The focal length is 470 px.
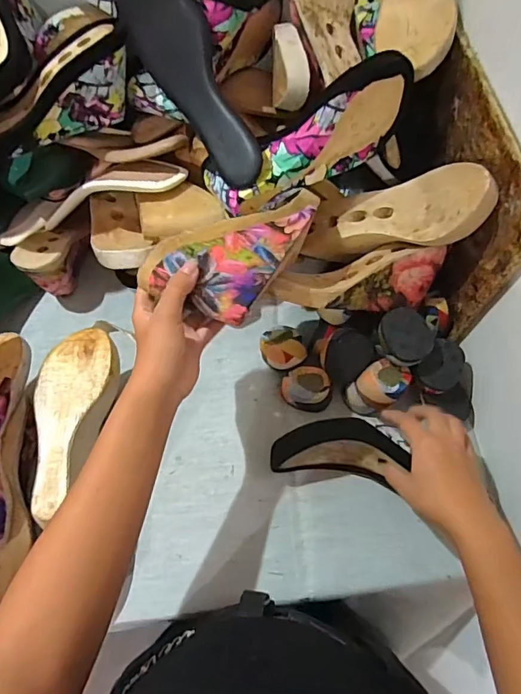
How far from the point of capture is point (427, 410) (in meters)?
0.498

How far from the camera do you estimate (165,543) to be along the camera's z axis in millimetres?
529

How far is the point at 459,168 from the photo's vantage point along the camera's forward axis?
1.549 ft

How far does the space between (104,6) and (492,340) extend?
1.769 feet

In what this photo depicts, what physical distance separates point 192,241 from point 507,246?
29.7 cm

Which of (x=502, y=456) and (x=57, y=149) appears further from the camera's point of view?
(x=57, y=149)

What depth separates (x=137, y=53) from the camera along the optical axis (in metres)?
0.510

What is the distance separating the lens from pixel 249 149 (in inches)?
18.99

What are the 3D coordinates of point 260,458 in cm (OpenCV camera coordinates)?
(0.0, 13.2, 56.4)

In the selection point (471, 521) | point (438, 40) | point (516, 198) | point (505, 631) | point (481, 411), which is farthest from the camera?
point (481, 411)

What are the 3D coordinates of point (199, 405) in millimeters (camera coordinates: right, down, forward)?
(-77, 74, 601)

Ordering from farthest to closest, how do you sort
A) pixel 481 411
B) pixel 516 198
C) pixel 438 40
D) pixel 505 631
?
pixel 481 411 > pixel 438 40 > pixel 516 198 > pixel 505 631

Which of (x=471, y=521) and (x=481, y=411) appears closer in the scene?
(x=471, y=521)

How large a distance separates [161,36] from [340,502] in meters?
0.543

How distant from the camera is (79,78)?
0.489 m

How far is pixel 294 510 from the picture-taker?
21.43 inches

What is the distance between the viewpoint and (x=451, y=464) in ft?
1.381

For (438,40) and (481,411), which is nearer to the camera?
(438,40)

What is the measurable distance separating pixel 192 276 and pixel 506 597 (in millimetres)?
345

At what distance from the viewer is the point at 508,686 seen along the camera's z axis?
0.343 metres

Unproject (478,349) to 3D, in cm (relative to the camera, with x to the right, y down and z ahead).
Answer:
(25.2, 0.2, 54.9)

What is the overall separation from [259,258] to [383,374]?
211 mm

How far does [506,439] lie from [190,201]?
43.7cm
